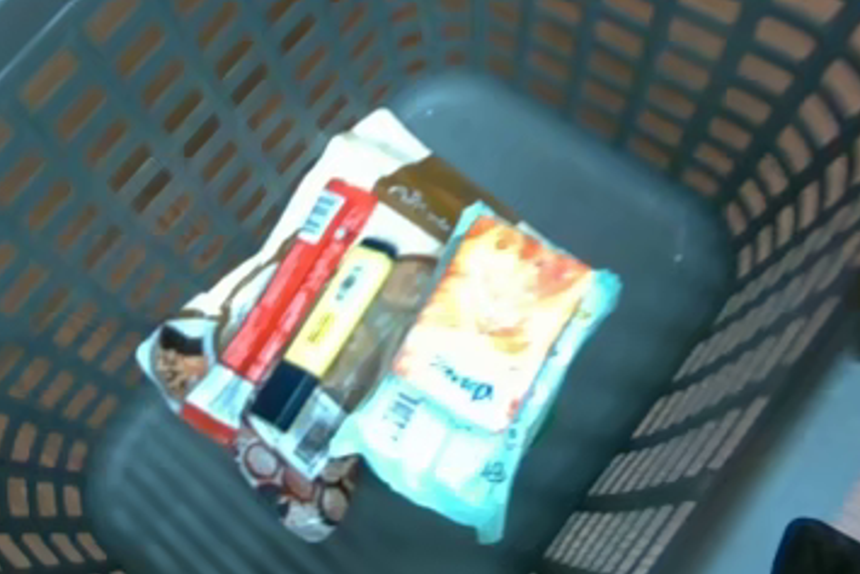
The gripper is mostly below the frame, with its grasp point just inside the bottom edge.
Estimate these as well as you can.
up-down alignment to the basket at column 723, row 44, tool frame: up by 15 mm
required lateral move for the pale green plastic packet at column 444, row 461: right
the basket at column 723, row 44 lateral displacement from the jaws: right by 171 mm
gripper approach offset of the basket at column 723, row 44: 292 mm
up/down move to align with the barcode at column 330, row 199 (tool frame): down by 80 mm
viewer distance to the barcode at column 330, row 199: 445 mm
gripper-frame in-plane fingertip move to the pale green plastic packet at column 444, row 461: right by 43 mm / down by 135 mm
